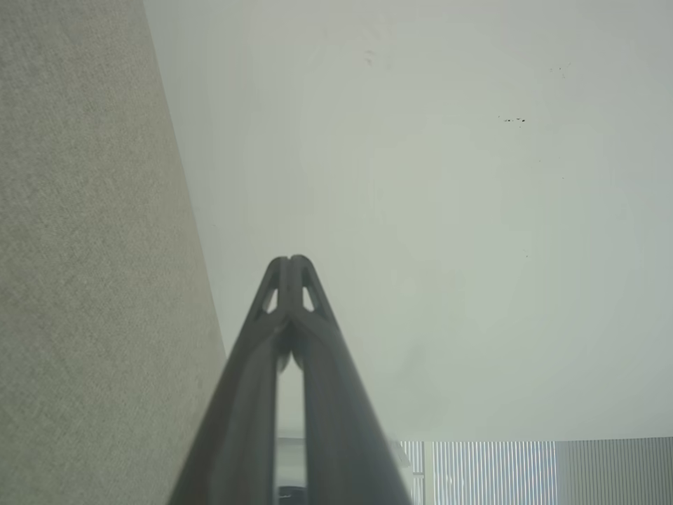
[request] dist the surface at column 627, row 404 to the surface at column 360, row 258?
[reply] 945 millimetres
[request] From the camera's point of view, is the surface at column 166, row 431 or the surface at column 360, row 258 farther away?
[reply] The surface at column 360, row 258
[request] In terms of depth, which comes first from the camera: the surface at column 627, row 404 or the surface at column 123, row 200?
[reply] The surface at column 123, row 200
